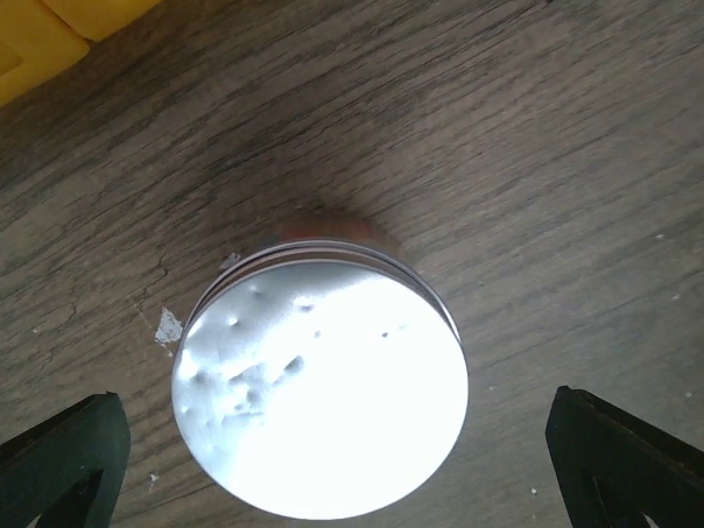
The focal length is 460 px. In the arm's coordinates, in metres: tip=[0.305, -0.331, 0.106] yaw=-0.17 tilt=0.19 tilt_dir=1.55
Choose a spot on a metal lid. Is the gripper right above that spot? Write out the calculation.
Metal lid: at (322, 377)
Spot straight below the gripper: (341, 357)
Offset right in the picture ≈ -0.006 m
Offset up in the picture ≈ -0.006 m
Picture right, in the arm's axes = (cos(yaw), sin(yaw)) = (cos(-0.17), sin(-0.17)) = (0.986, -0.169)
Picture up, in the arm's axes = (-sin(yaw), cos(yaw)) = (0.169, 0.986)
Move = offset right · picture right + offset up · picture up = -0.006 · (0.986, -0.169) + (-0.006) · (0.169, 0.986) = (-0.007, -0.005) m
Target = tip + move = (0.305, -0.331) + (-0.007, -0.005) = (0.298, -0.336) m
Distance to move = √((-0.007)² + (-0.005)²) = 0.009 m
Lined up (within 0.02 m)? 0.009 < 0.02, so yes
